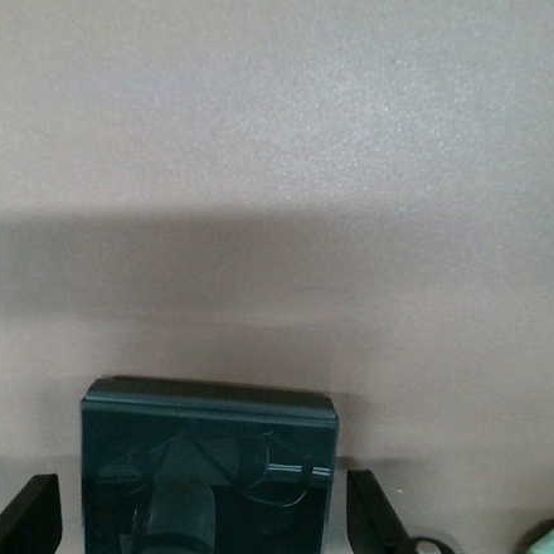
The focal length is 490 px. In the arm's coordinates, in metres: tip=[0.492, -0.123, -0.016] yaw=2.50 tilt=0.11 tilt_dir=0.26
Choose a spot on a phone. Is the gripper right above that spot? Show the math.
Phone: pixel (209, 505)
Where the gripper would land: (204, 481)
Error right in the image ~ 0.005 m
Error up in the image ~ 0.009 m, ignoring height (the point only appears below the landing spot because of the viewpoint)
Image right, in the arm's axes = (cos(yaw), sin(yaw)) = (cos(2.50), sin(2.50)) = (-0.801, 0.598)
Image up, in the arm's axes = (-sin(yaw), cos(yaw)) = (-0.598, -0.801)
Move = error right * image right + error up * image up = 0.005 * (-0.801, 0.598) + 0.009 * (-0.598, -0.801) = (-0.009, -0.004) m
New position = tip + move = (0.492, -0.123) + (-0.009, -0.004) = (0.483, -0.127) m
Distance to move = sqrt((-0.009)**2 + (-0.004)**2) = 0.010 m
Lined up (within 0.02 m)? 0.010 < 0.02, so yes
